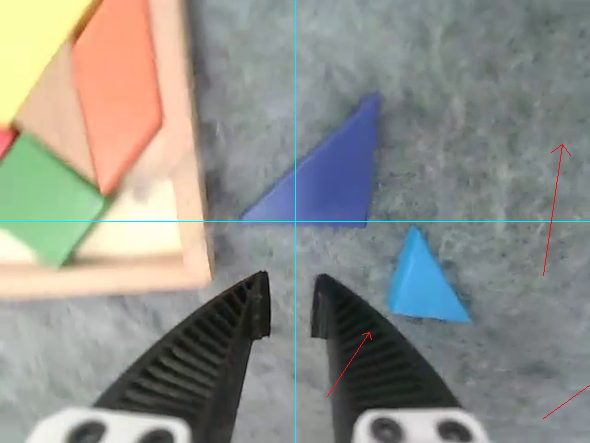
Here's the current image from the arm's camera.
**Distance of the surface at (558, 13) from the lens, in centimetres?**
14.2 centimeters

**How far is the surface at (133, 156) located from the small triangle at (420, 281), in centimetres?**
11.4 centimeters

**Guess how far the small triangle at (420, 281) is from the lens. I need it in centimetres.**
15.9 centimeters

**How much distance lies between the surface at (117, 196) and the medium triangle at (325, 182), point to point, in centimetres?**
7.8 centimeters

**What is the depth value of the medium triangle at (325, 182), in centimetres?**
15.2 centimeters

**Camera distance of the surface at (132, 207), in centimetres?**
16.1 centimeters

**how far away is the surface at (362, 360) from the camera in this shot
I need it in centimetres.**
9.4 centimeters

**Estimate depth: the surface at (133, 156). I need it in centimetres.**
14.7 centimeters

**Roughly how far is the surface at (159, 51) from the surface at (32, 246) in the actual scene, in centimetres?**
8.6 centimeters

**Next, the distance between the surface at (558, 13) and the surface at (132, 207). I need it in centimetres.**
16.6 centimeters

